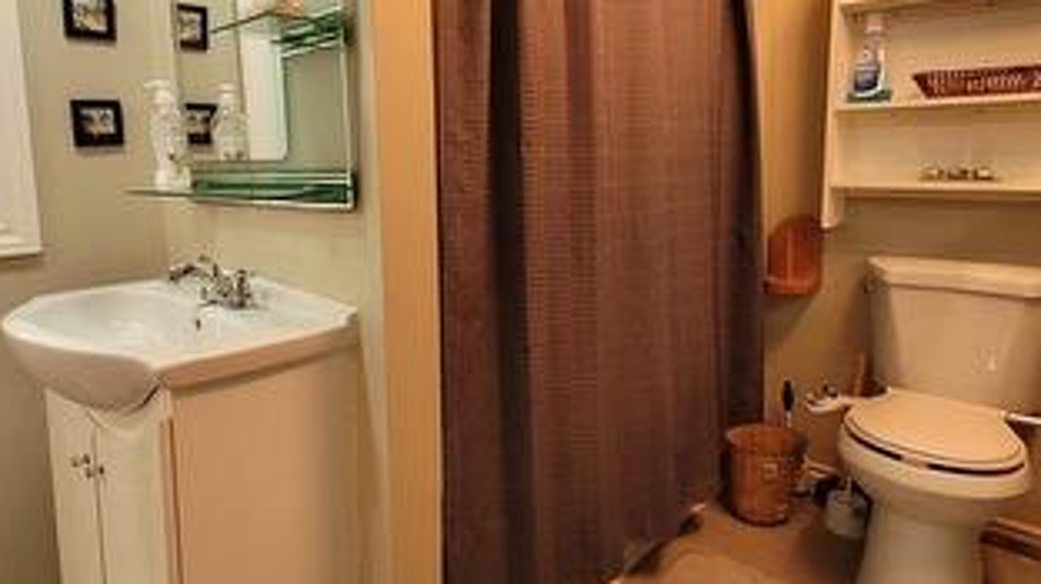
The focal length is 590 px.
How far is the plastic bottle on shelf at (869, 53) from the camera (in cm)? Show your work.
Edges: (869, 15), (869, 102)
Real size ~ 24.2 cm
Size in pixels = 102 - 15 = 87 px
Depth = focal length * real size / size in pixels = 590 * 24.2 / 87 = 164.1 cm
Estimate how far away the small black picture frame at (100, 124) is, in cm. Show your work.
Edges: (70, 124), (124, 124)
Real size ~ 12.3 cm
Size in pixels = 124 - 70 = 54 px
Depth = focal length * real size / size in pixels = 590 * 12.3 / 54 = 134.4 cm
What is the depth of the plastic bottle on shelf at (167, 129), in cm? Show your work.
Edges: (164, 79), (172, 193)
Real size ~ 25.2 cm
Size in pixels = sqrt((172 - 164)**2 + (193 - 79)**2) = 114 px
Depth = focal length * real size / size in pixels = 590 * 25.2 / 114 = 130.4 cm
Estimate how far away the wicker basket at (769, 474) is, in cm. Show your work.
Edges: (766, 421), (766, 526)
Real size ~ 30.9 cm
Size in pixels = 526 - 421 = 105 px
Depth = focal length * real size / size in pixels = 590 * 30.9 / 105 = 173.6 cm
